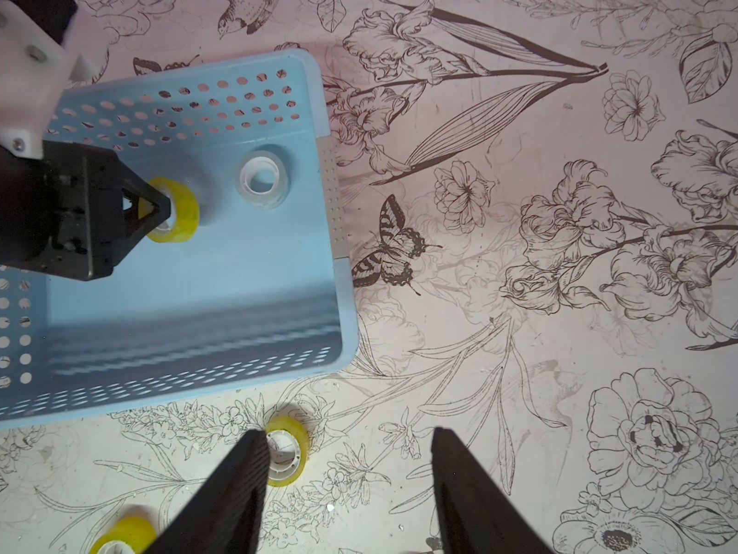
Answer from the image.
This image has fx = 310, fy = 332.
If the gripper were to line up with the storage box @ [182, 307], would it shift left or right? left
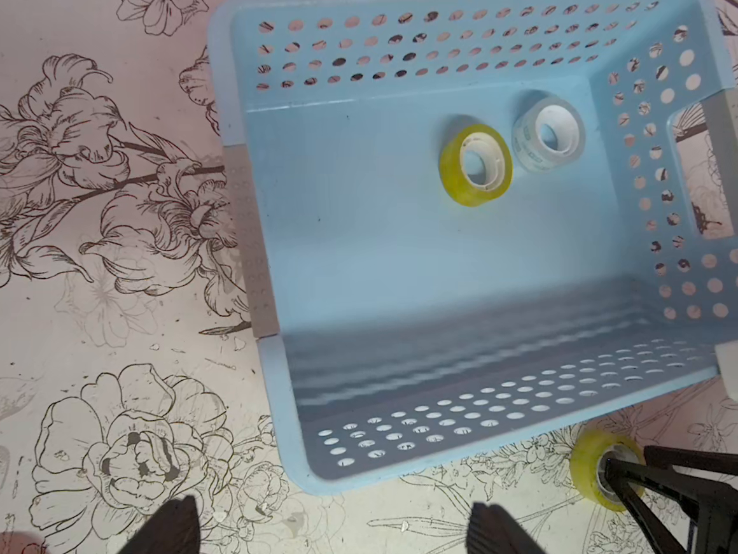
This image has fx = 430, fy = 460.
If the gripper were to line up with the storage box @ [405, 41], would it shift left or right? right
